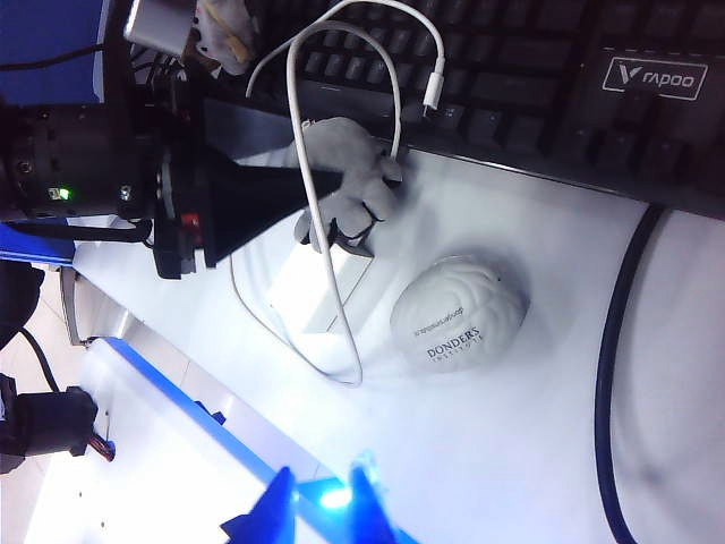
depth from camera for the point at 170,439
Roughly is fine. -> 47 centimeters
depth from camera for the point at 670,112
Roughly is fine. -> 23 centimeters
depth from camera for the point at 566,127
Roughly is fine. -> 25 centimeters
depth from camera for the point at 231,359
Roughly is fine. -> 43 centimeters
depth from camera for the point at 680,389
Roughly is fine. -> 24 centimeters
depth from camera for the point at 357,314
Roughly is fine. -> 36 centimeters
